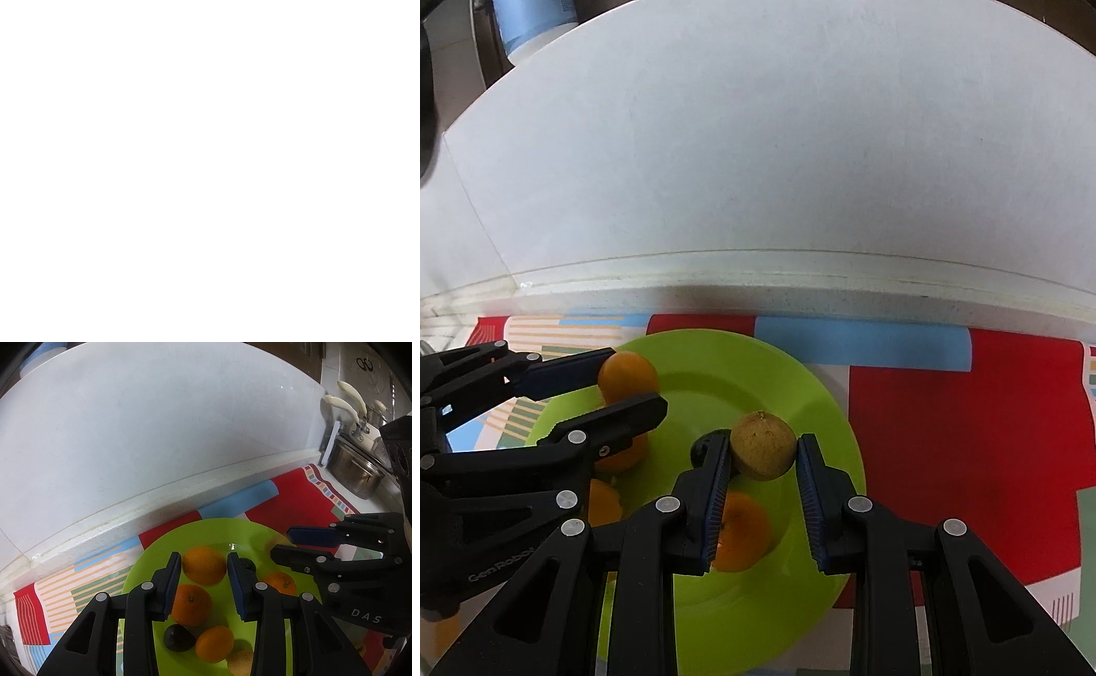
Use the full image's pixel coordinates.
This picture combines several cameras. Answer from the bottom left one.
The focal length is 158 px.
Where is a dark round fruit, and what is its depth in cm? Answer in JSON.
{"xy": [178, 637], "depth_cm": 10.4}
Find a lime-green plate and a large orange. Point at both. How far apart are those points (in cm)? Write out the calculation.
Lime-green plate: pixel (144, 565), depth ≈ 15.8 cm
Large orange: pixel (205, 565), depth ≈ 10.6 cm
Gap in the image plane ≈ 6.8 cm
Depth gap = 15.8 − 10.6 = 5.2 cm
Distance = √(gap in the image plane² + depth gap²) = √(6.8² + 5.2²) = 8.6 cm
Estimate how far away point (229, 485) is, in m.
0.231
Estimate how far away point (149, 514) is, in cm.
18.4
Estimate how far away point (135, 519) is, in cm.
17.7
